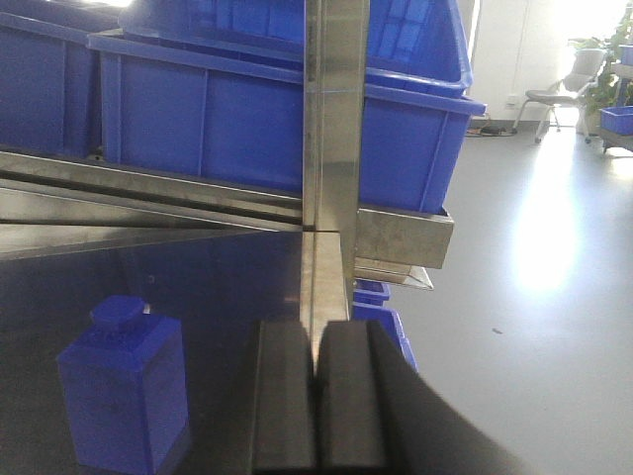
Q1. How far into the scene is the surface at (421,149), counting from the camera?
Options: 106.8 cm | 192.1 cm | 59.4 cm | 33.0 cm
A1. 59.4 cm

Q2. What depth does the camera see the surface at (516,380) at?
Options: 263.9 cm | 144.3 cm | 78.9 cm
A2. 144.3 cm

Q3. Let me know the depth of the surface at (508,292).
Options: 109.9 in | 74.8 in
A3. 74.8 in

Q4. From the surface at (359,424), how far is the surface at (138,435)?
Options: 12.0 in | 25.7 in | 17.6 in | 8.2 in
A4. 8.2 in

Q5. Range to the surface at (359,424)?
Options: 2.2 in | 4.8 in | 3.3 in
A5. 3.3 in

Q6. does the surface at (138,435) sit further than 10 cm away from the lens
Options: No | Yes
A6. Yes

